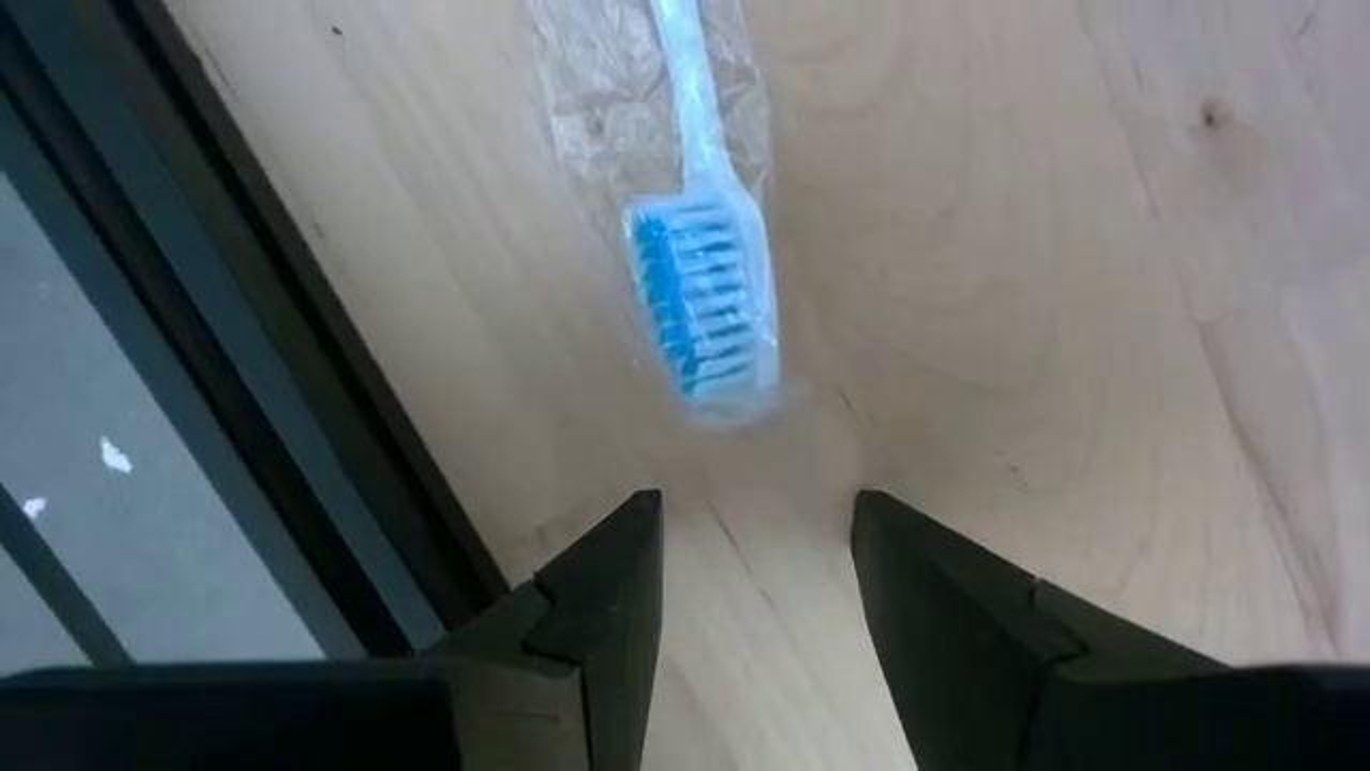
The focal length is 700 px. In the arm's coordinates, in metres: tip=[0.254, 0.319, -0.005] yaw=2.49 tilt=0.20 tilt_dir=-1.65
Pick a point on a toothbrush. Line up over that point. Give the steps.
Toothbrush: pixel (696, 228)
Spot straight below the gripper: (755, 514)
Offset right in the picture ≈ -0.008 m
Offset up in the picture ≈ 0.043 m
Picture right, in the arm's axes = (cos(yaw), sin(yaw)) = (cos(2.49), sin(2.49)) = (-0.795, 0.606)
Picture up, in the arm's axes = (-sin(yaw), cos(yaw)) = (-0.606, -0.795)
Move = offset right × picture right + offset up × picture up = -0.008 × (-0.795, 0.606) + 0.043 × (-0.606, -0.795) = (-0.020, -0.039) m
New position = tip + move = (0.254, 0.319) + (-0.020, -0.039) = (0.234, 0.280) m
Length of the move = √((-0.020)² + (-0.039)²) = 0.044 m
Lined up already (within 0.02 m)? 0.044 ≥ 0.02, so no
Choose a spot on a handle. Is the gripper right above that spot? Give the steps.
Handle: pixel (707, 161)
Spot straight below the gripper: (755, 514)
Offset right in the picture ≈ -0.006 m
Offset up in the picture ≈ 0.053 m
Picture right, in the arm's axes = (cos(yaw), sin(yaw)) = (cos(2.49), sin(2.49)) = (-0.795, 0.606)
Picture up, in the arm's axes = (-sin(yaw), cos(yaw)) = (-0.606, -0.795)
Move = offset right × picture right + offset up × picture up = -0.006 × (-0.795, 0.606) + 0.053 × (-0.606, -0.795) = (-0.027, -0.046) m
New position = tip + move = (0.254, 0.319) + (-0.027, -0.046) = (0.227, 0.273) m
Length of the move = √((-0.027)² + (-0.046)²) = 0.053 m
Lined up (within 0.02 m)? 0.053 ≥ 0.02, so no
